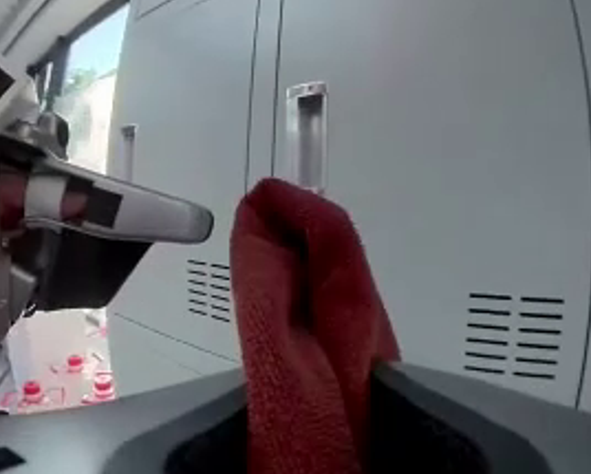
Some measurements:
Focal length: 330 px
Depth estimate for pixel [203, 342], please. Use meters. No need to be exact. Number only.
0.37
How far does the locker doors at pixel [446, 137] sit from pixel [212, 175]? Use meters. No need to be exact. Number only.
0.24
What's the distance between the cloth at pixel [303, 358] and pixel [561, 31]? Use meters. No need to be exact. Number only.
0.27
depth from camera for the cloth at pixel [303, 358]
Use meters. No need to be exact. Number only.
0.09
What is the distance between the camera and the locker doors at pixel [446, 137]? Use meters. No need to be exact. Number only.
0.22
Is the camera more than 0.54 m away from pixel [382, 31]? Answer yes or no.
No
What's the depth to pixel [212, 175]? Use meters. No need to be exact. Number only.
0.35
